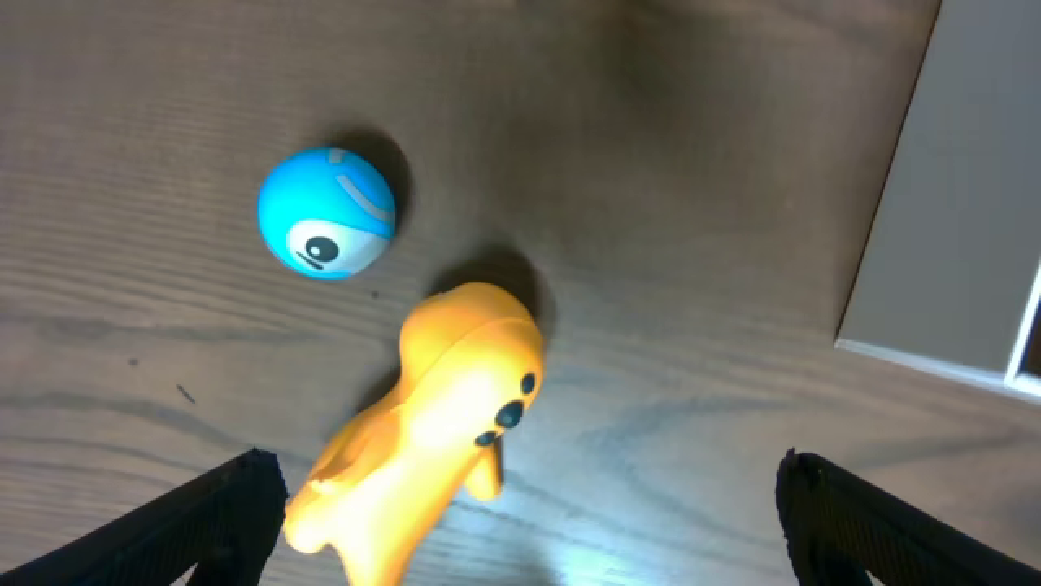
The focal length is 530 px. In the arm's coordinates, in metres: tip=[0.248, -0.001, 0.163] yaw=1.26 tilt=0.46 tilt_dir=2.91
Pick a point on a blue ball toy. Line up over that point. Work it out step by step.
Blue ball toy: at (327, 201)
Where the gripper would land: (533, 377)
Offset right in the picture ~ -0.085 m
Offset up in the picture ~ 0.071 m
Picture right, in the arm's axes = (cos(yaw), sin(yaw)) = (cos(1.26), sin(1.26)) = (0.306, 0.952)
Picture up, in the arm's axes = (-sin(yaw), cos(yaw)) = (-0.952, 0.306)
Move = offset right * picture right + offset up * picture up = -0.085 * (0.306, 0.952) + 0.071 * (-0.952, 0.306) = (-0.094, -0.059) m
Target = tip + move = (0.248, -0.001) + (-0.094, -0.059) = (0.154, -0.060) m
Length of the move = sqrt((-0.094)**2 + (-0.059)**2) = 0.111 m
Lined up before the move (within 0.02 m)? 0.111 >= 0.02, so no
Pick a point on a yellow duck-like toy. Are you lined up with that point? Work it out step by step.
Yellow duck-like toy: at (413, 450)
Where the gripper would land: (533, 377)
Offset right in the picture ~ -0.046 m
Offset up in the picture ~ -0.029 m
Picture right, in the arm's axes = (cos(yaw), sin(yaw)) = (cos(1.26), sin(1.26)) = (0.306, 0.952)
Picture up, in the arm's axes = (-sin(yaw), cos(yaw)) = (-0.952, 0.306)
Move = offset right * picture right + offset up * picture up = -0.046 * (0.306, 0.952) + (-0.029) * (-0.952, 0.306) = (0.014, -0.053) m
Target = tip + move = (0.248, -0.001) + (0.014, -0.053) = (0.262, -0.054) m
Length of the move = sqrt(0.014**2 + (-0.053)**2) = 0.055 m
Lined up (within 0.02 m)? 0.055 >= 0.02, so no
